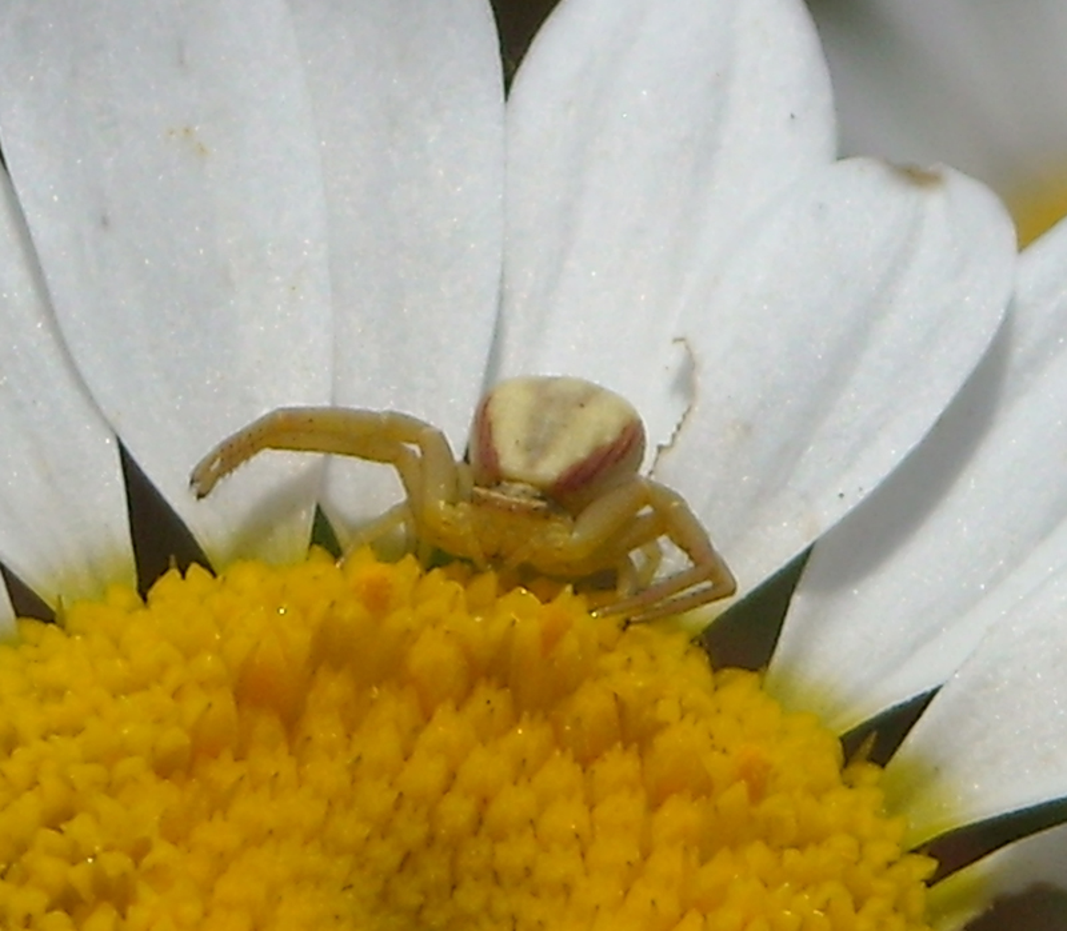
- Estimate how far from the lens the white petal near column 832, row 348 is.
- I'd say 2.8 inches.
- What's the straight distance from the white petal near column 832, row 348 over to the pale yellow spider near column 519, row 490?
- Roughly 0.3 inches in a straight line.
